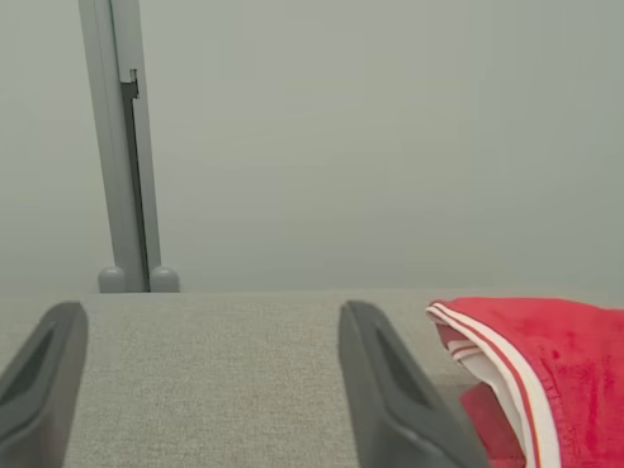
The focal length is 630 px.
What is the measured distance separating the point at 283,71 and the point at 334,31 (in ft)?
0.237

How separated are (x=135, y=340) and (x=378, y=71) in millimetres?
473

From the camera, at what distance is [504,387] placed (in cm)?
30.6

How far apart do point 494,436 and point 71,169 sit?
0.636 meters

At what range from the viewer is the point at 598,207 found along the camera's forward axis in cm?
85.9

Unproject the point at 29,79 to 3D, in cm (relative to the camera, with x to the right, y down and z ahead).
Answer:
(-34.8, -19.3, 73.0)

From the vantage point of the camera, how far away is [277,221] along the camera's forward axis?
82.8 cm

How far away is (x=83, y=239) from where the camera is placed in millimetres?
817

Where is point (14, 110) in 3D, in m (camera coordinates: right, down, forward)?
(-0.375, -0.157, 0.742)

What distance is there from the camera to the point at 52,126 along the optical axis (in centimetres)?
75.5

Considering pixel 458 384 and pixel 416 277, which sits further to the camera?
pixel 416 277

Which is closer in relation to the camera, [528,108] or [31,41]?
[31,41]

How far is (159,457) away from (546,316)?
217 mm

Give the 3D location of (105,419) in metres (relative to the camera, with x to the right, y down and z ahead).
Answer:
(-0.120, 0.108, 0.345)

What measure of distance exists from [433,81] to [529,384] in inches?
21.27

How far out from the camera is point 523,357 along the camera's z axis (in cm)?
31.4

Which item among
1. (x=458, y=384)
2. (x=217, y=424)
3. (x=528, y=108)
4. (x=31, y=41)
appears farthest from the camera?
(x=528, y=108)

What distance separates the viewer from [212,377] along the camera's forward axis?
393 mm

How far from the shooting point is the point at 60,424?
0.081 metres

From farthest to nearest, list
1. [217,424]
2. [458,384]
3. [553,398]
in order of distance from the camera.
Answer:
1. [458,384]
2. [217,424]
3. [553,398]

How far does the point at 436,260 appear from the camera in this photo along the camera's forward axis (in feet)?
2.854

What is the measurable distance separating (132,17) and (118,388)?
0.501 m

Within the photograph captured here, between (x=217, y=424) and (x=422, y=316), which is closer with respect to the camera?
(x=217, y=424)
